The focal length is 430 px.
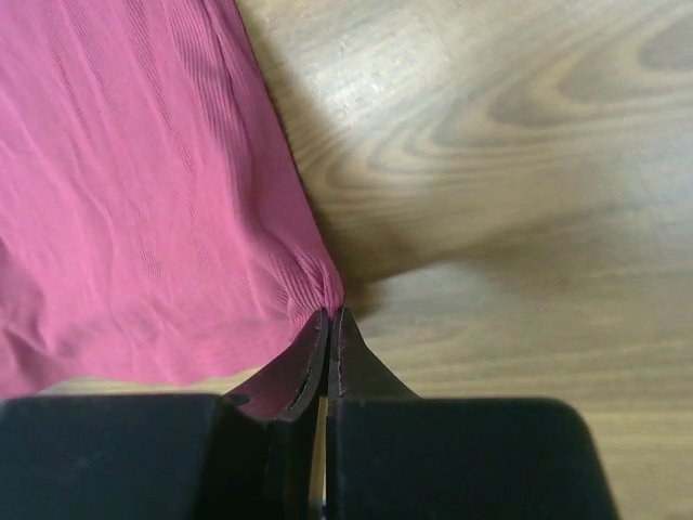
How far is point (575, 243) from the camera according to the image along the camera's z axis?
0.14 m

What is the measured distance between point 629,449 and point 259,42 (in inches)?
8.34

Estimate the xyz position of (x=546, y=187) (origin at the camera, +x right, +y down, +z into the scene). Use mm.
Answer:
(65, -25, 139)

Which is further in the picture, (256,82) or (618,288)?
(256,82)

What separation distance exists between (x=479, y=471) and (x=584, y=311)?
142 mm

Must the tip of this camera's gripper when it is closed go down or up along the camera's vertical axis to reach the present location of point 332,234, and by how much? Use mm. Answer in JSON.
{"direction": "up", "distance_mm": 31}

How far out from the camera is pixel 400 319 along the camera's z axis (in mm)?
186

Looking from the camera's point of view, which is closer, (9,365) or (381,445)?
(381,445)

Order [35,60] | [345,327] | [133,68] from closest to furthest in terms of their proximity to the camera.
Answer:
1. [345,327]
2. [133,68]
3. [35,60]

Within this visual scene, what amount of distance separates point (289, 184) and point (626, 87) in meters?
0.12

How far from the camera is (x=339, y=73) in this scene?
0.500 ft

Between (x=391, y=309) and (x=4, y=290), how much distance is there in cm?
31.1

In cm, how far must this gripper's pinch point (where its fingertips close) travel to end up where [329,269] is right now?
3.6

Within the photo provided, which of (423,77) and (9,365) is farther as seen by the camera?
(9,365)

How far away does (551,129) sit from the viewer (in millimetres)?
132

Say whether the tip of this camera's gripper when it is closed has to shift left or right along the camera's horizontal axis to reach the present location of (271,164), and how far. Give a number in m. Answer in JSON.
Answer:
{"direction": "left", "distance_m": 0.026}

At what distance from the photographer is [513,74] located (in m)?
0.13

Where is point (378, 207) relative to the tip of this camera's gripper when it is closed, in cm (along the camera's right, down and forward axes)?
(1.7, -4.1, 1.9)

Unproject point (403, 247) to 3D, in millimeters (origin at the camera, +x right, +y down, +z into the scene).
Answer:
(22, -6, 171)

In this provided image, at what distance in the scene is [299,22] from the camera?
15.1 cm

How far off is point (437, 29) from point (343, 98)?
3.9cm

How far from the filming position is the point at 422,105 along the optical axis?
0.14m

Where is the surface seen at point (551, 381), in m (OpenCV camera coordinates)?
(0.080, 0.047, 0.168)

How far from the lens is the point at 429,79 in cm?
14.1

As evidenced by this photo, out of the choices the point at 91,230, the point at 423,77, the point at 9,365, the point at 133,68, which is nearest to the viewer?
the point at 423,77

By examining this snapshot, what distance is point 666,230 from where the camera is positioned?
0.13m

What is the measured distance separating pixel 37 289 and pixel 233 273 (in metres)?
0.20
